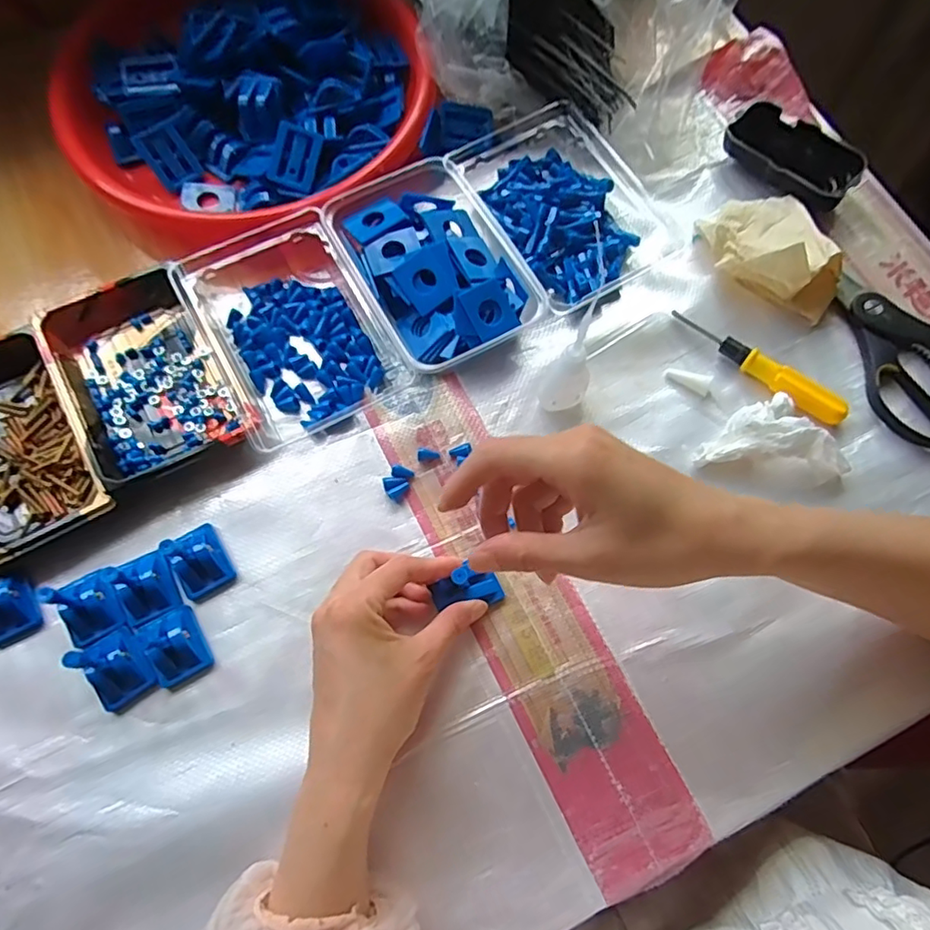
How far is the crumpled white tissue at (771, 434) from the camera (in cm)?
39.1
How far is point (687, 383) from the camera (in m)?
0.41
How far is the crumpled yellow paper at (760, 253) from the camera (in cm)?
43.3
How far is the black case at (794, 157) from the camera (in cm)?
46.6
